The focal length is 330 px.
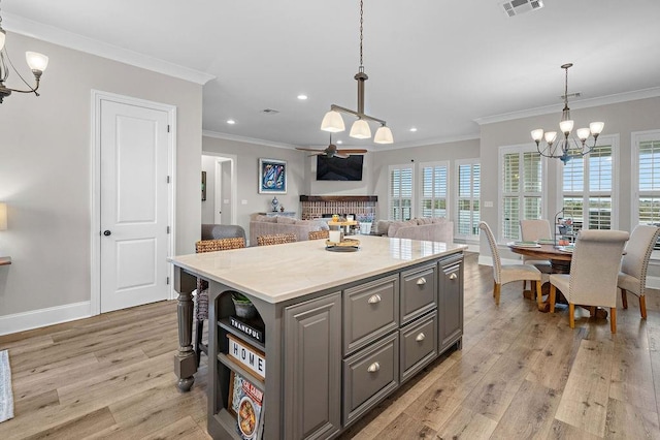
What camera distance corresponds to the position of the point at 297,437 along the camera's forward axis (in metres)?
1.39

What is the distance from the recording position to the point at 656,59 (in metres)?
3.71

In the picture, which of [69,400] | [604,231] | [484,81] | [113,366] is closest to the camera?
[69,400]

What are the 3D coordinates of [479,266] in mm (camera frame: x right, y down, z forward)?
(2770, 872, 6070)

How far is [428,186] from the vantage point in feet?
28.8

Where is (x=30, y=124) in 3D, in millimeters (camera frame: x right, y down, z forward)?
(-2818, -897, 3072)

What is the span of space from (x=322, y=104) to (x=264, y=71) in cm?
157

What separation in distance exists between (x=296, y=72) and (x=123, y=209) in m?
2.62

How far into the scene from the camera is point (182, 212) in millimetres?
4094

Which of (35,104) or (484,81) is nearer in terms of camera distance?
(35,104)

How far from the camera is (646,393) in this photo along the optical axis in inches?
82.6

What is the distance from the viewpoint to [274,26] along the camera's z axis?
3.07 metres

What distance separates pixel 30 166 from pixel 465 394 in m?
4.14

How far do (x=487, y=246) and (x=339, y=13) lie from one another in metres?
5.07

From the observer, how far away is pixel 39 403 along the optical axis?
77.8 inches

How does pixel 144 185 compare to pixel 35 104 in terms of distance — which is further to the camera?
pixel 144 185

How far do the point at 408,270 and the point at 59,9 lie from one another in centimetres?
362

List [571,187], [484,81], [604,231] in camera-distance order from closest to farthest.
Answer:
[604,231] < [484,81] < [571,187]

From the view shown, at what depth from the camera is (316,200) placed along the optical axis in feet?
31.0

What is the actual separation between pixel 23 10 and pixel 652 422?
5.42m

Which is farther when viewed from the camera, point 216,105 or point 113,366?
point 216,105

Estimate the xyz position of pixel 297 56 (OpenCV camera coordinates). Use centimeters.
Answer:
(-37, -185, 370)

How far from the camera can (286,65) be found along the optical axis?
3.96 m
